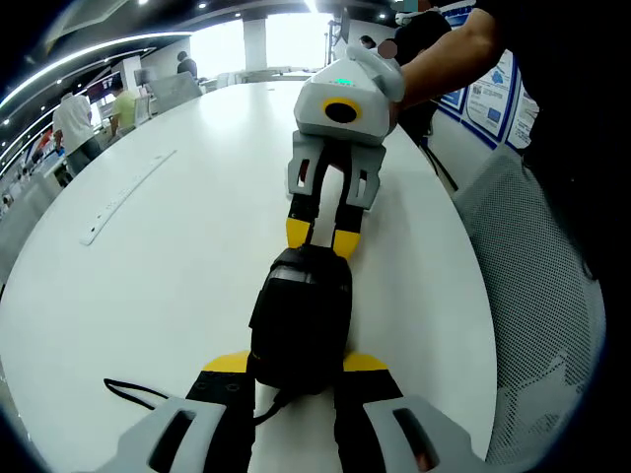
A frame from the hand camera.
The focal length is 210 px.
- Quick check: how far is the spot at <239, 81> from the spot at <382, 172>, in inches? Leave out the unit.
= 187.2
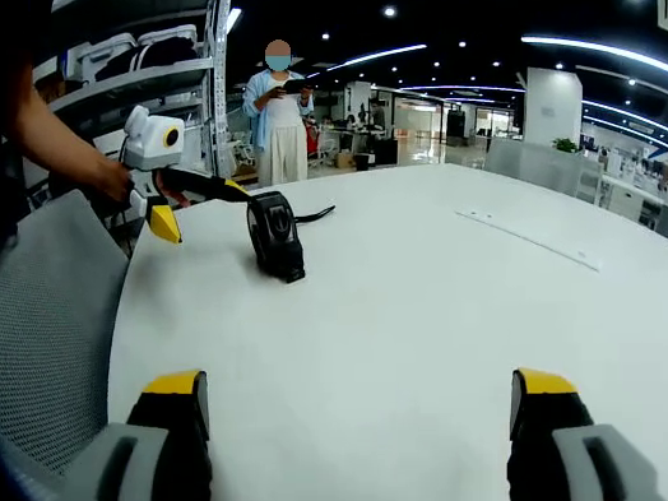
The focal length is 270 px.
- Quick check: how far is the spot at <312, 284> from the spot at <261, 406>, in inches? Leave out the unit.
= 6.0
